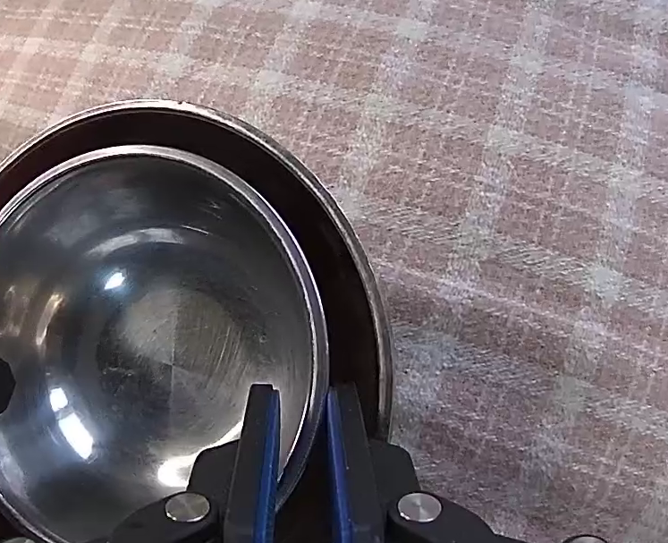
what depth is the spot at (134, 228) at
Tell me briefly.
Roughly 15.2 cm from the viewpoint.
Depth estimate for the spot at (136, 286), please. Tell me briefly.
Looks like 16.1 cm.
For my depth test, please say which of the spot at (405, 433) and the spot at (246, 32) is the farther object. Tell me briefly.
It would be the spot at (246, 32).
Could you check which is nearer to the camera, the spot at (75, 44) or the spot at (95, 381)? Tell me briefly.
That would be the spot at (95, 381).
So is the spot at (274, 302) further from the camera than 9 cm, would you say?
yes
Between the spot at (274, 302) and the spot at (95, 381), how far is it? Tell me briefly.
About 6.6 cm, straight-line.
